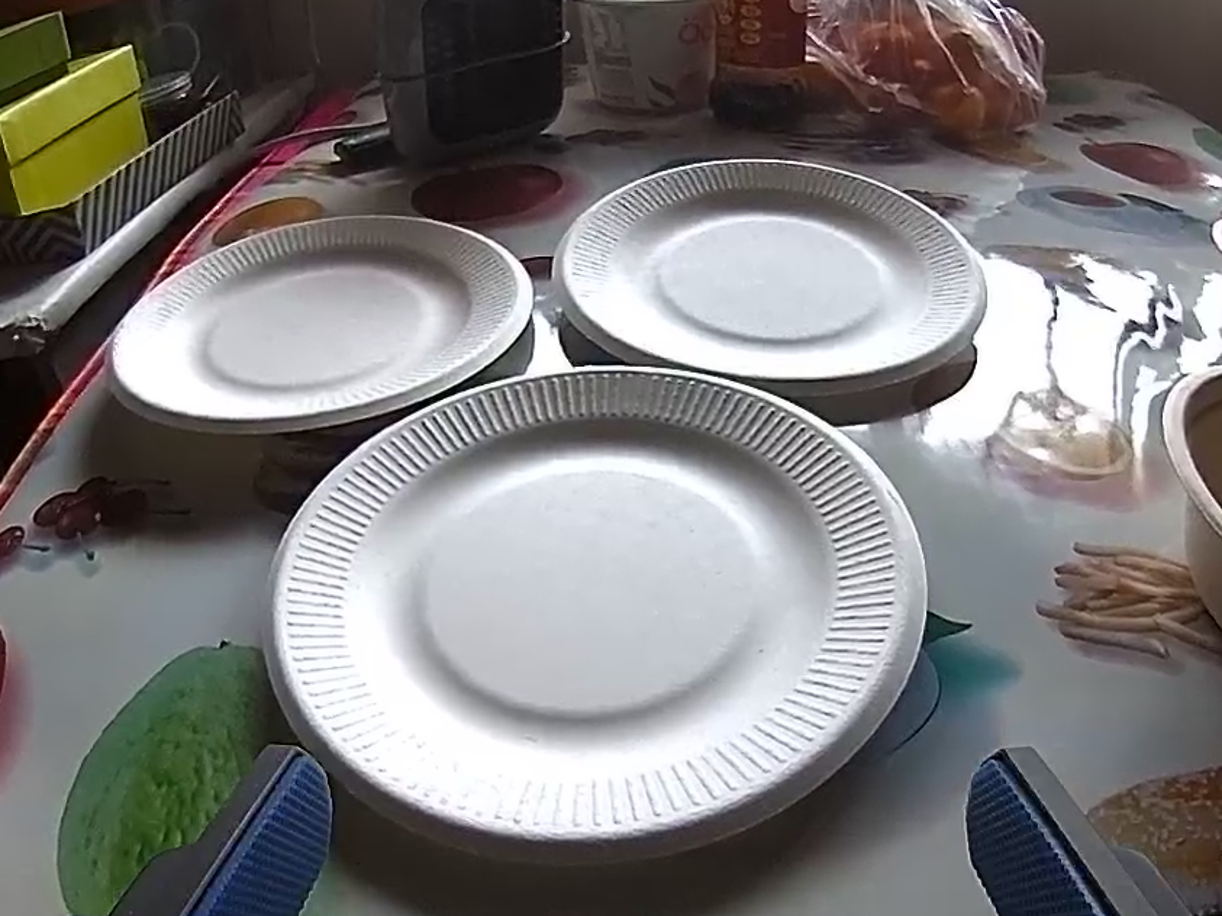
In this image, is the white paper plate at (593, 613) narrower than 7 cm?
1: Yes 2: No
2: No
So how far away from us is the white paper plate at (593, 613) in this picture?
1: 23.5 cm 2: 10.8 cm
1: 23.5 cm
